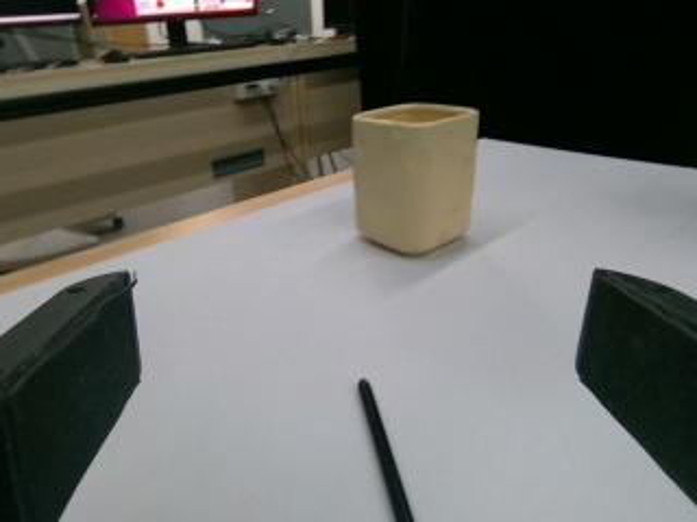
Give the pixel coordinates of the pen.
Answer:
[384, 451]

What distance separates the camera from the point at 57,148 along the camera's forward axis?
123.4 centimetres

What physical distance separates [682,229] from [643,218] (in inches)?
1.24

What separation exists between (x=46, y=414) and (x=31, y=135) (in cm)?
142.0

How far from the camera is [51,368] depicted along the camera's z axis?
0.06 metres

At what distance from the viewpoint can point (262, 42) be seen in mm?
1599

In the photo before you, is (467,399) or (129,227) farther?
(129,227)

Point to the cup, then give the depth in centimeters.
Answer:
(414, 175), 36.3 centimeters

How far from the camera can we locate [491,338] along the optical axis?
30.1cm

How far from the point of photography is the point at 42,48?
1.68 m

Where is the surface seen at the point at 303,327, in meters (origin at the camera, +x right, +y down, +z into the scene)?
(-0.031, 0.045, 0.318)

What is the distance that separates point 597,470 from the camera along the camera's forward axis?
0.21 meters

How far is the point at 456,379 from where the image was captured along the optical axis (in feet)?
0.88

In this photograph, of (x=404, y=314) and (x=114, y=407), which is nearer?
(x=114, y=407)

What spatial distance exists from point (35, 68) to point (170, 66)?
38.9cm

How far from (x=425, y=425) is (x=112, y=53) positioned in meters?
1.52

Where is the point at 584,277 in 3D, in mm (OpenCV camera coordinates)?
(173, 12, 364)

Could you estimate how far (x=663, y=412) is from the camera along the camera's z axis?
0.08 m

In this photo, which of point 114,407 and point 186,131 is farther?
point 186,131
